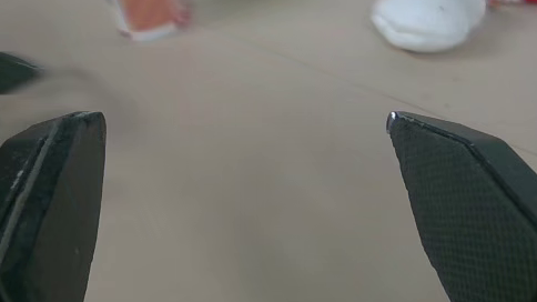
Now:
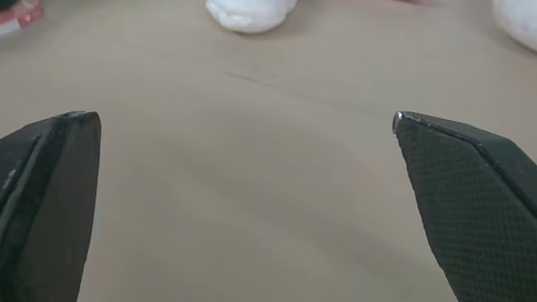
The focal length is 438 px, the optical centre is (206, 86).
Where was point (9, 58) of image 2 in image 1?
[167, 62]
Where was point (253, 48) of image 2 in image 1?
[423, 71]
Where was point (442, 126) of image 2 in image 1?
on the gripper
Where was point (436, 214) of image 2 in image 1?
on the gripper
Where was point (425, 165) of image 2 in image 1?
on the gripper
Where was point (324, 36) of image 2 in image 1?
[519, 62]
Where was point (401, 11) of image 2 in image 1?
out of view
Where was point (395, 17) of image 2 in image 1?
out of view
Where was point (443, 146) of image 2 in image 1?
on the gripper
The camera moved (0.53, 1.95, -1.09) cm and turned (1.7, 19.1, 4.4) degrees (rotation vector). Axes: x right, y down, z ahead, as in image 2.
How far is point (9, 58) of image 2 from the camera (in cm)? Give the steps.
In image 1: (167, 62)
Lens distortion: small
With the camera's turn undone = (167, 62) rotated by (-1.7, -19.1, -4.4) degrees = (8, 83)
Shift in y = 83 - 58 = 25 px
Pixels from centre = 83 - 86 = -3 px
Depth = (focal length * move down - pixels from centre * move ahead) / shift = (438 * 1.95 - (-3) * (-1.09)) / 25 = (854.1 - 3.27) / 25 = 850.83 / 25 = 34.0 cm
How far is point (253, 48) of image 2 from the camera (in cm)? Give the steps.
In image 1: (423, 71)
Lens distortion: small
With the camera's turn undone = (423, 71) rotated by (-1.7, -19.1, -4.4) degrees = (261, 75)
Shift in y = 75 - 48 = 27 px
Pixels from centre = 75 - 86 = -11 px
Depth = (focal length * move down - pixels from centre * move ahead) / shift = (438 * 1.95 - (-11) * (-1.09)) / 27 = (854.1 - 11.99) / 27 = 842.11 / 27 = 31.2 cm
